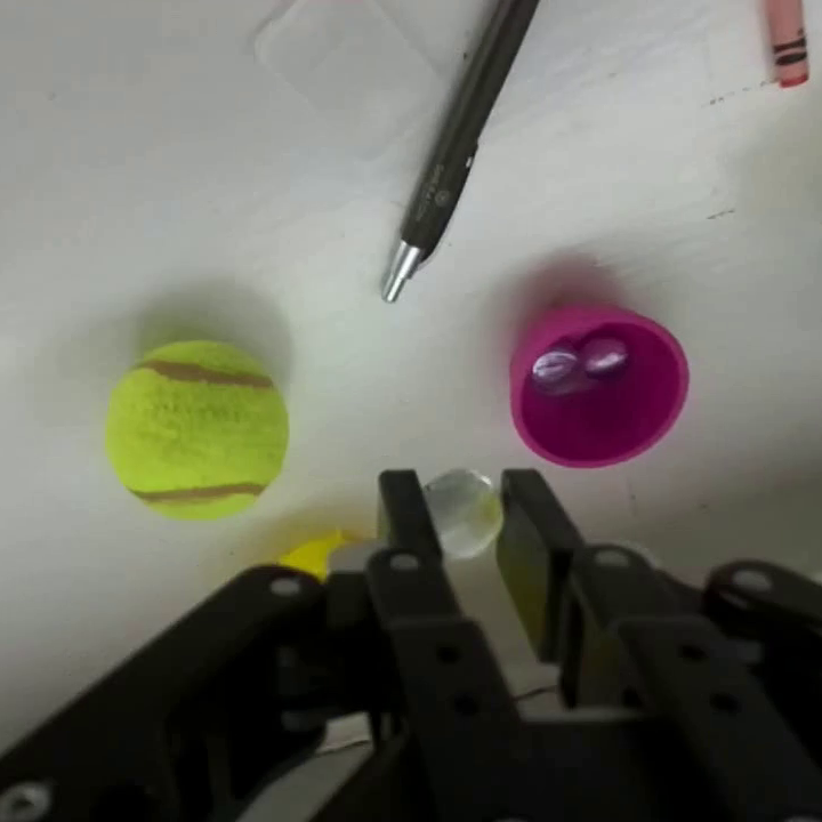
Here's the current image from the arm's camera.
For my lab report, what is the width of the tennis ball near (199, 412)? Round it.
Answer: 6 cm
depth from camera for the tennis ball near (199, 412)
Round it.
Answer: 26 cm
